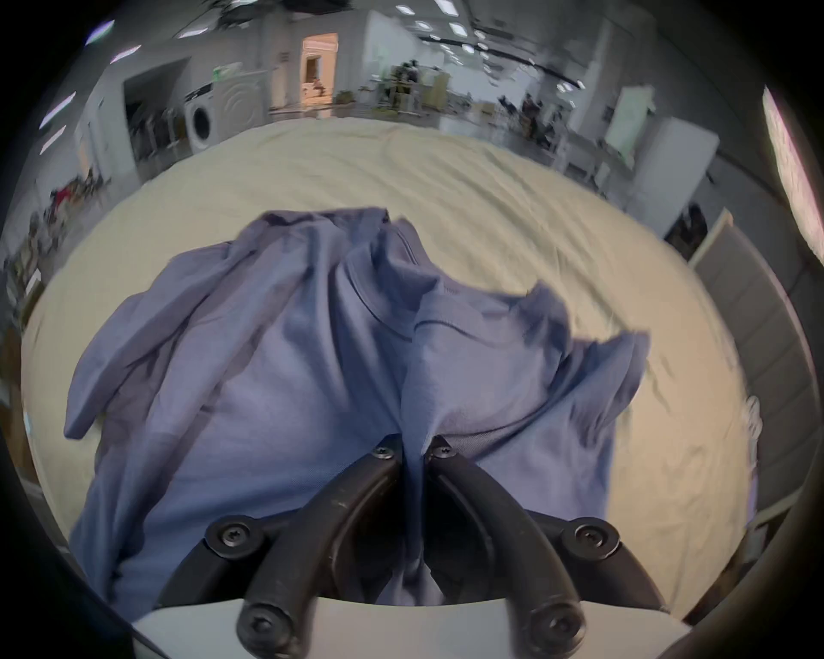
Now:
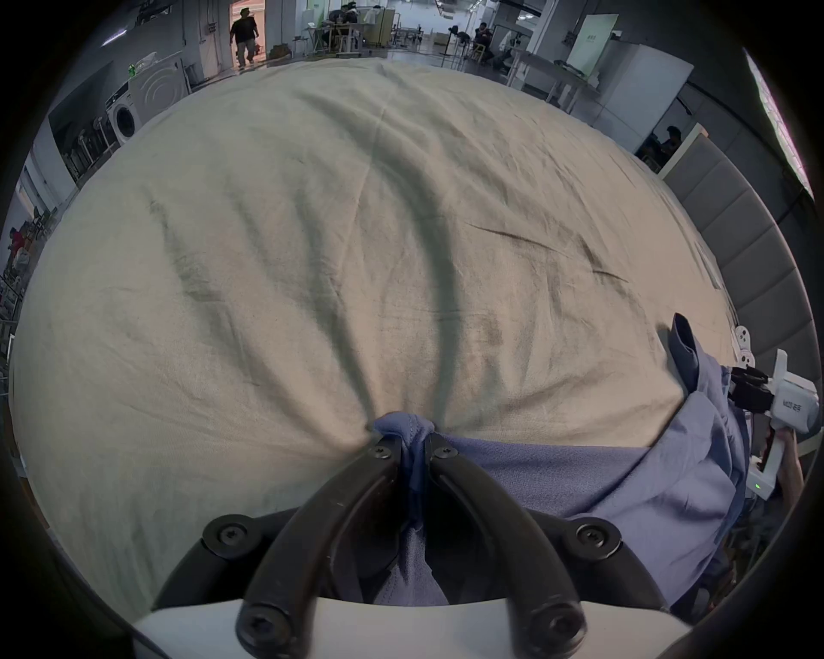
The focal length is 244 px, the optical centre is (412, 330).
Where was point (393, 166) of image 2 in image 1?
[597, 293]
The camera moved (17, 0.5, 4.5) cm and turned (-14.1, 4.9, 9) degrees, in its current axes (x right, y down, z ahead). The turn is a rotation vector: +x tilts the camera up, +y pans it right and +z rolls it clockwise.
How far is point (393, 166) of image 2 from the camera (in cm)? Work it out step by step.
Match in image 1: (597, 293)
Lens distortion: too large to triangulate
Depth ≈ 14.9 cm
